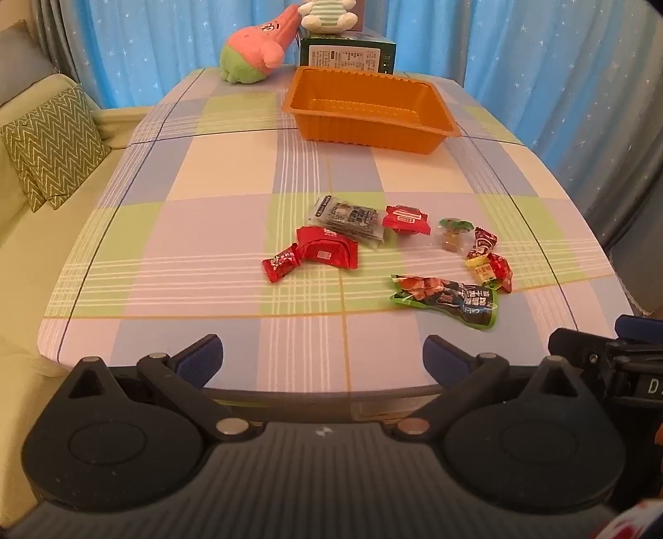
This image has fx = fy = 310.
Q1. Could you figure out which of the point at (207, 36) and the point at (303, 172) is farther away? Tell me briefly.
A1. Probably the point at (207, 36).

Q2. Who's farther from the camera here, the point at (136, 54) or the point at (234, 304)? Tell me briefly.
A2. My answer is the point at (136, 54).

Q3. what is distance of the point at (136, 152) to the camera
In cm, please. Roughly is fine. Tell me briefly.
A3. 45 cm.

Q4. Length of the straight line joining the point at (234, 304) and the point at (207, 36), in cm? Roughly is fine. Tell me briefly.
A4. Roughly 101 cm in a straight line.

